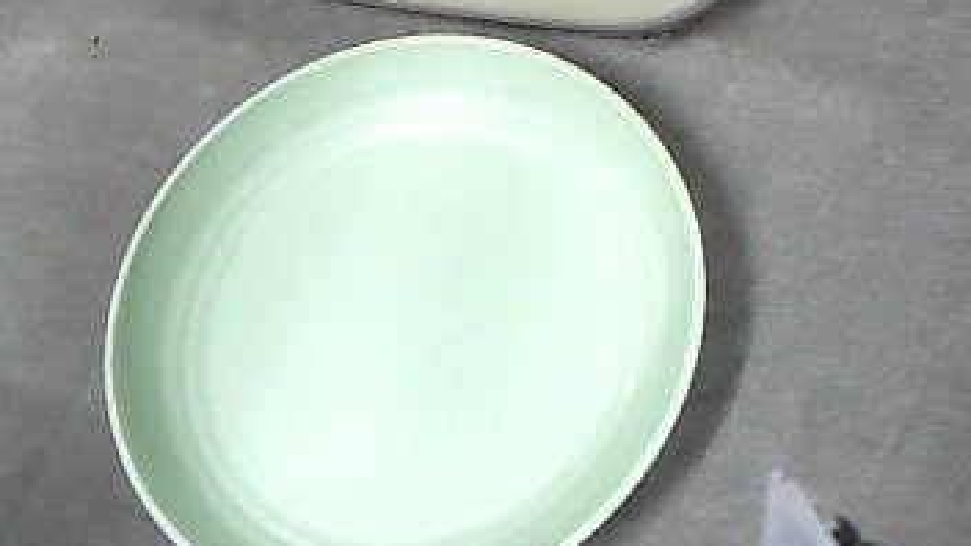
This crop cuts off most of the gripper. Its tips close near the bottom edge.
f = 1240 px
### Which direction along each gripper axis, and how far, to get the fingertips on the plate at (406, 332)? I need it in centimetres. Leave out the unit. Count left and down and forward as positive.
(-2, 9, 26)

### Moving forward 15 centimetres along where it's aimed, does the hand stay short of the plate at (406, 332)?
yes

